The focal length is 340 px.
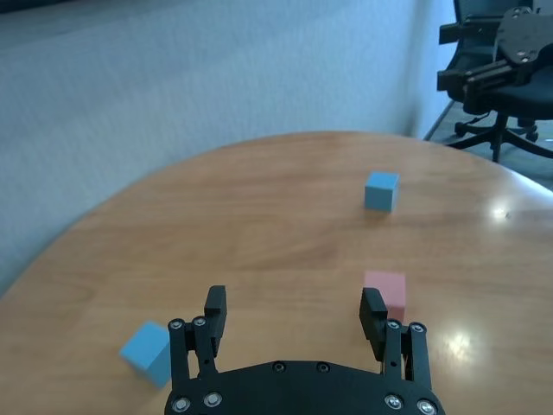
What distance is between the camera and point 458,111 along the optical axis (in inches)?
88.69

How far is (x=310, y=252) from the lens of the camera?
339 mm

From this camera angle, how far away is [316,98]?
886 millimetres

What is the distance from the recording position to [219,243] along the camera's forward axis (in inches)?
14.71

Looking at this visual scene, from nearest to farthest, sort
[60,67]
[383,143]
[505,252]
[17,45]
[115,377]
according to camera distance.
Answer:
[115,377] < [505,252] < [17,45] < [60,67] < [383,143]

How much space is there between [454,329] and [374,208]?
0.16m

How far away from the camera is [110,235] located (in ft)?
1.36

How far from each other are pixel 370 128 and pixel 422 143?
2.612ft

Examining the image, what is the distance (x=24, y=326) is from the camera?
31.9 centimetres

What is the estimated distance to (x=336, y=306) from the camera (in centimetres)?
28.4

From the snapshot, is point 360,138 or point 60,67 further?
point 360,138

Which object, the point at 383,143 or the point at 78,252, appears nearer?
the point at 78,252

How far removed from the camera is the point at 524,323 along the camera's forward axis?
0.811ft

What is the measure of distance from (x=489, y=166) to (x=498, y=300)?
0.21m

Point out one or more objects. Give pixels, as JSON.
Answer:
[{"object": "small pale pink cube", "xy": [386, 291]}]

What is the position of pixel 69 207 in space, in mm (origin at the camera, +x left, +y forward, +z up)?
(271, 449, 5)

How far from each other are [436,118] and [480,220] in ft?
6.50

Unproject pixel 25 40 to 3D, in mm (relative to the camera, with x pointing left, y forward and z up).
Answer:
(271, 369, 187)
